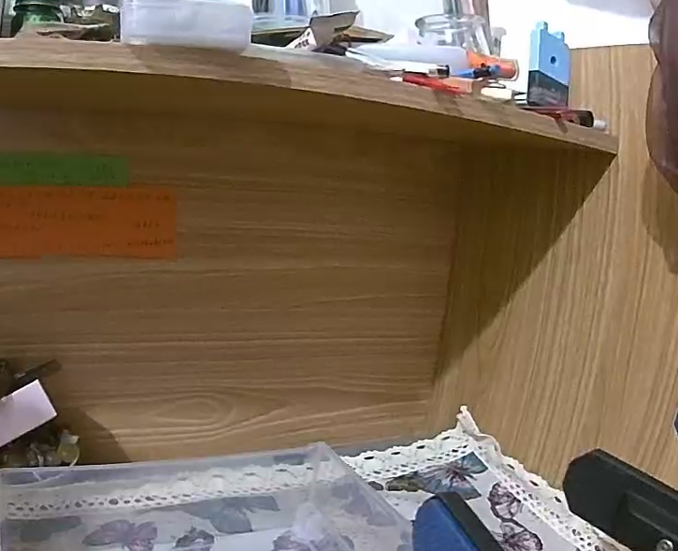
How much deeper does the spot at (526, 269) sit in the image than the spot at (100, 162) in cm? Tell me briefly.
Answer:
Something like 10.5 centimetres.
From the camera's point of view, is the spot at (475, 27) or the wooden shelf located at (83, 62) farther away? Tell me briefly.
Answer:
the spot at (475, 27)
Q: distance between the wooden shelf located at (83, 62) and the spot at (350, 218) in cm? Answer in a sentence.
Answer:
They're about 36.3 centimetres apart.
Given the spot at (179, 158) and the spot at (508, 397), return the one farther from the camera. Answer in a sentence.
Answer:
The farther one is the spot at (508, 397).
